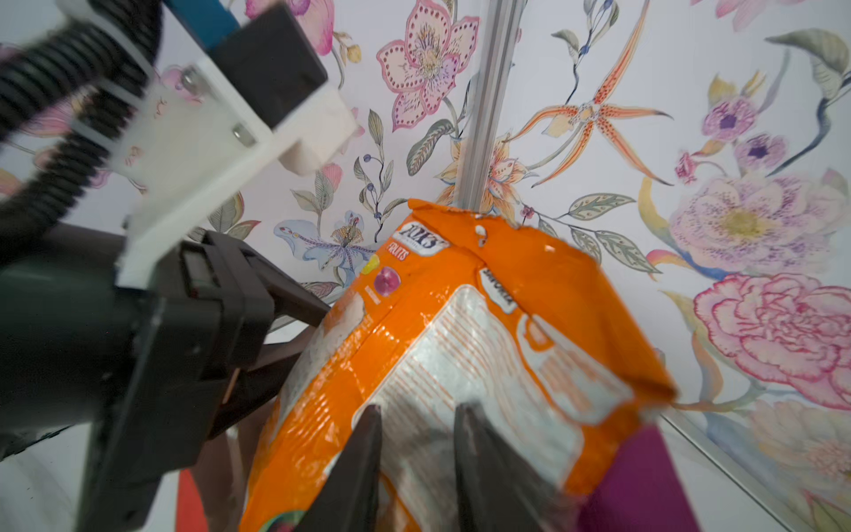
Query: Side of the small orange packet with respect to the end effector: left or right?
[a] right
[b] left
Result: a
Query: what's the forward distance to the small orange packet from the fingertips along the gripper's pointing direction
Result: 1.5 cm
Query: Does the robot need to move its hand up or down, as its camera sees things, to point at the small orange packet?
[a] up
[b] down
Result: a
